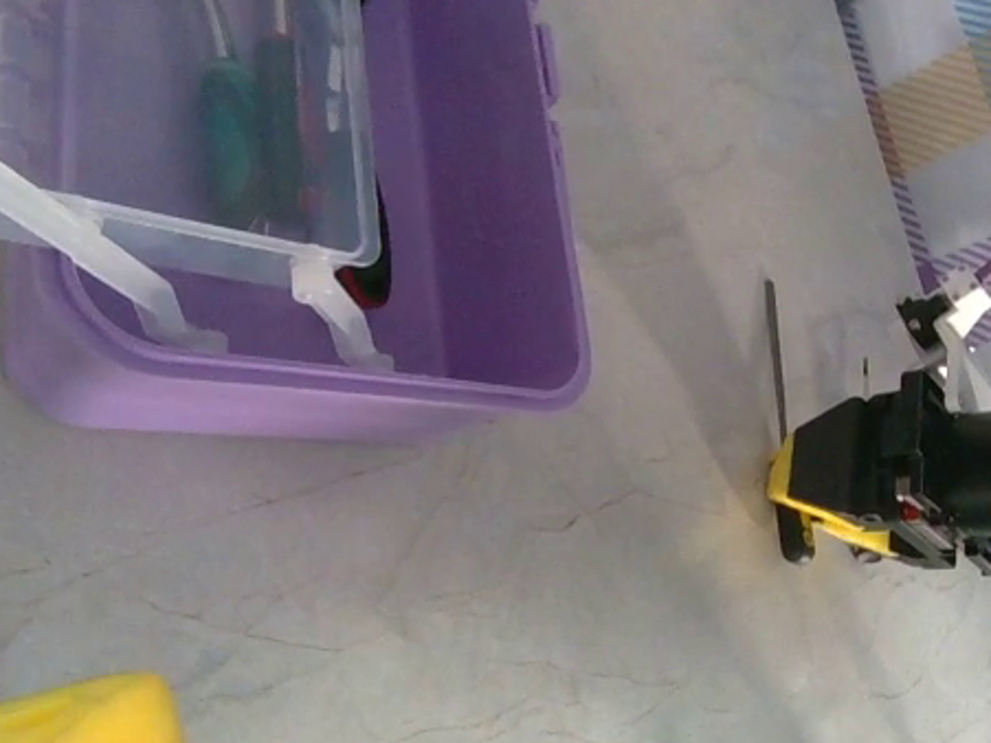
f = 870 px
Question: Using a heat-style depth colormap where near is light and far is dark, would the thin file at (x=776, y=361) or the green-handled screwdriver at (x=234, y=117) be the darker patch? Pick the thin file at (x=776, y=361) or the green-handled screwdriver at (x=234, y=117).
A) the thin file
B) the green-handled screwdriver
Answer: A

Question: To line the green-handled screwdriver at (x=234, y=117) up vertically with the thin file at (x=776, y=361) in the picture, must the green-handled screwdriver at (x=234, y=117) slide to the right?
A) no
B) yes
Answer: B

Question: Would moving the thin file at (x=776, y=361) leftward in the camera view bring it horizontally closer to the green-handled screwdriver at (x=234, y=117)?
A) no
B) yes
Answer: B

